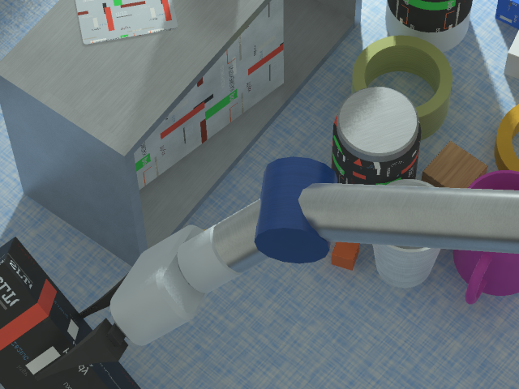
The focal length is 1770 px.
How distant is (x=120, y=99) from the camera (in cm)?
154.9

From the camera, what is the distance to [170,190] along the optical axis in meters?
1.747

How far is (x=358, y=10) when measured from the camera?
1832mm

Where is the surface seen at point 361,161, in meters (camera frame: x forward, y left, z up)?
(1.631, -0.094, 0.030)

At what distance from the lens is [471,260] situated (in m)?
1.664

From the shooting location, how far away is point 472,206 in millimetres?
1285

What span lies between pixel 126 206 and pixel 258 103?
247mm

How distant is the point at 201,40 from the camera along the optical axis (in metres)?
1.578

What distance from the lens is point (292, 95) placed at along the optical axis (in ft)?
5.916

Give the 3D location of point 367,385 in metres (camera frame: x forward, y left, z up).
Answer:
(1.655, -0.101, -0.179)

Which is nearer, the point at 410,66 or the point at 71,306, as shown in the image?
the point at 71,306

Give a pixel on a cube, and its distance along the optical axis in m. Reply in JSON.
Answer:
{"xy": [345, 254], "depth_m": 1.698}

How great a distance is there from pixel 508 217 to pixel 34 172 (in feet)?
1.924

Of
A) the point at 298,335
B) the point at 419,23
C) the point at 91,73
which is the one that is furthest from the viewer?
the point at 419,23

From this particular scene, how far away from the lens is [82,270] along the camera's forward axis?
1.718m

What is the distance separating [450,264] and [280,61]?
265 millimetres

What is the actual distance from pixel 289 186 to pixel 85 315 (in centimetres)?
28.5

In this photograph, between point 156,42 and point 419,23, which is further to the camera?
point 419,23
